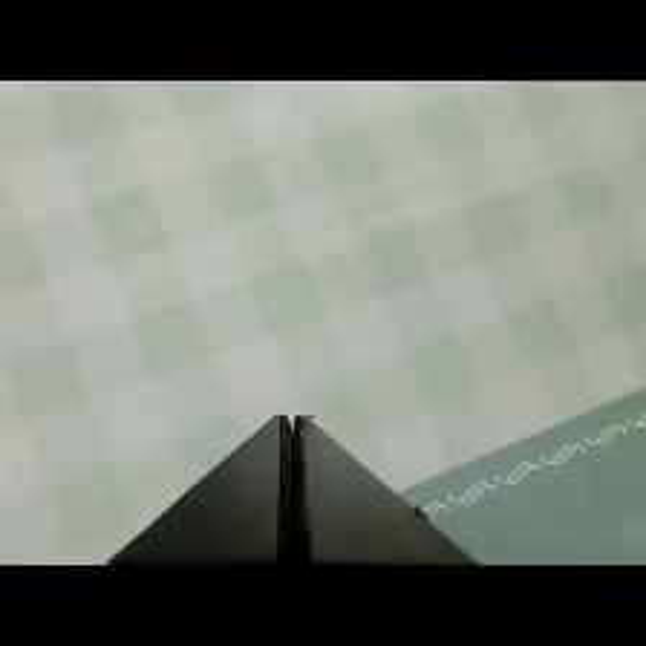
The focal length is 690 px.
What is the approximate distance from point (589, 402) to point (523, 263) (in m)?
0.10

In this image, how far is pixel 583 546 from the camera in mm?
444

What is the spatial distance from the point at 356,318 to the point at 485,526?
0.507ft

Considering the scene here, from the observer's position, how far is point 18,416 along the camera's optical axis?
401mm

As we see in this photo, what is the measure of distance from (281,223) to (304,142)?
0.198 ft

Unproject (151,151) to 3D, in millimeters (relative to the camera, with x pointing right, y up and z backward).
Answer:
(-96, 118, -447)

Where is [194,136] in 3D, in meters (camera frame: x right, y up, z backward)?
(-0.069, 0.130, -0.454)

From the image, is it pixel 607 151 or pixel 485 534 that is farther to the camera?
pixel 607 151

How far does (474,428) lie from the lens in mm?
447

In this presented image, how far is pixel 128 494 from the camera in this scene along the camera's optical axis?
1.322 feet

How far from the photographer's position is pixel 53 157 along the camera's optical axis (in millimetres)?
435

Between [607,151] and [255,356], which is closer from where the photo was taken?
[255,356]

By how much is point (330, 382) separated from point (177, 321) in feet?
0.34

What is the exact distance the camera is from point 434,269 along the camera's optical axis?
1.525 feet

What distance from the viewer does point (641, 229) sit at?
1.638ft

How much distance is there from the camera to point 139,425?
412 millimetres

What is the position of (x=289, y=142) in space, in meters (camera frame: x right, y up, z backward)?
(-0.007, 0.129, -0.465)

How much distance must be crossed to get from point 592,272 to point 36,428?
0.38 metres

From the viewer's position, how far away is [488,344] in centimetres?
46.1

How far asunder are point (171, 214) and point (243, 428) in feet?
0.47
